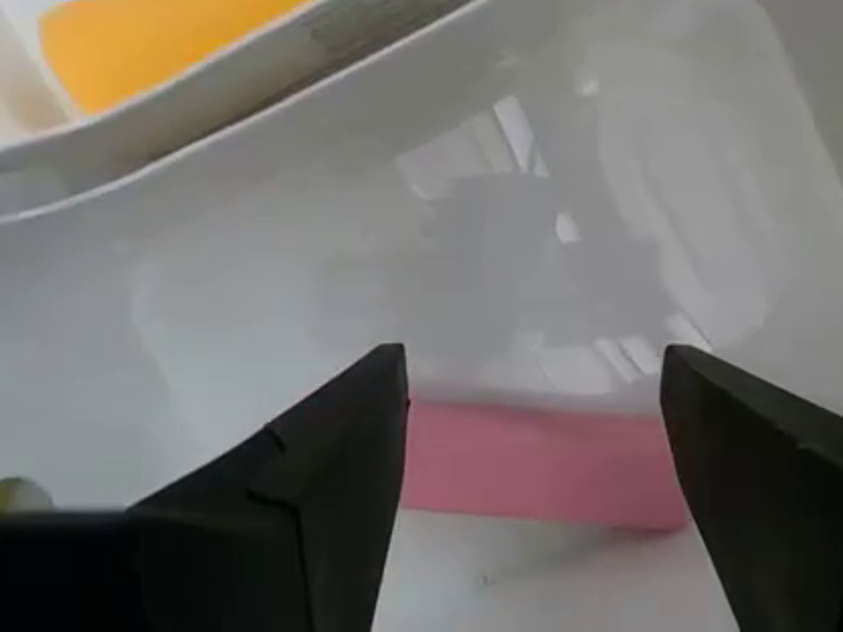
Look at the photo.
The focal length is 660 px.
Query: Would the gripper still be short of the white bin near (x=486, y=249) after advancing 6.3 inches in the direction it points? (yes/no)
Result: no
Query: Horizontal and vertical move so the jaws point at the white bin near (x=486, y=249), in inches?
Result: left 0.2 inches and up 0.0 inches
